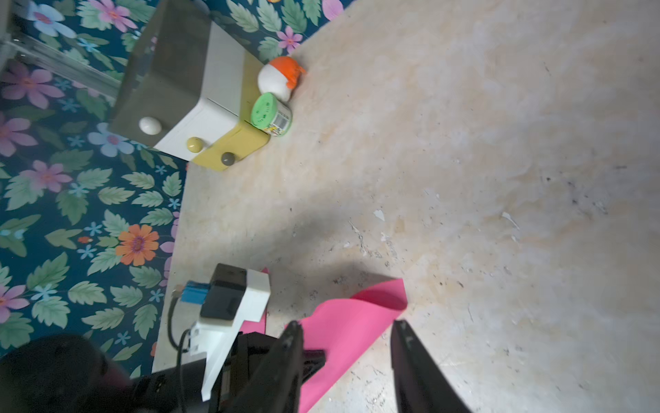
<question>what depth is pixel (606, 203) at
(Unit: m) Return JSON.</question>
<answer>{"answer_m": 0.194}</answer>
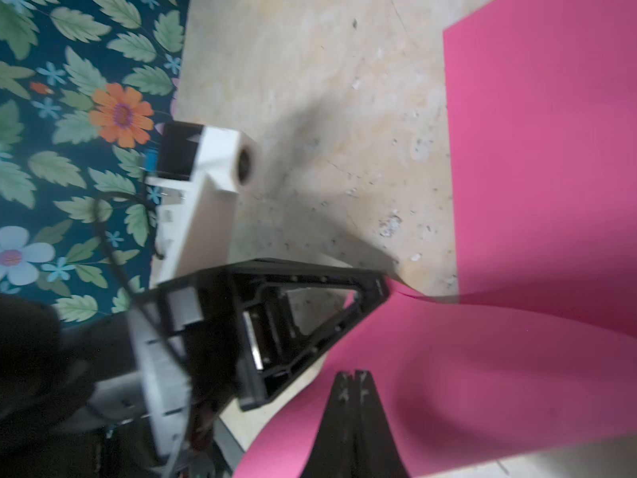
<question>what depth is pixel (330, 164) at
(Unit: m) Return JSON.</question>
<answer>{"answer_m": 0.199}</answer>
